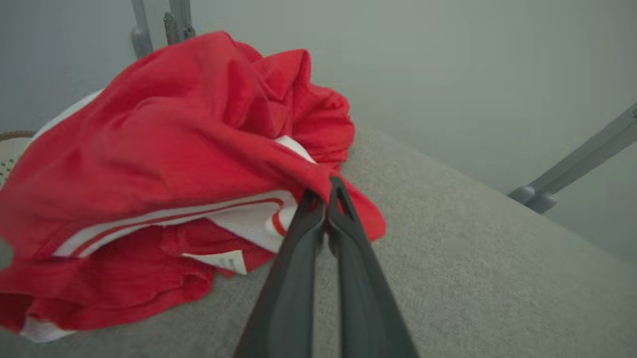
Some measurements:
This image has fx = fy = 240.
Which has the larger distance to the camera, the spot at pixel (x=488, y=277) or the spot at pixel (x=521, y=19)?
spot at pixel (x=521, y=19)
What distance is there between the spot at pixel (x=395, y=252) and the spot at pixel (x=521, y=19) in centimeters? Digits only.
39.6
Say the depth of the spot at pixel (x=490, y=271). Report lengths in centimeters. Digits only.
18.3
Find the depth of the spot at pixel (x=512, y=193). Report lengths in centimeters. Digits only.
53.9
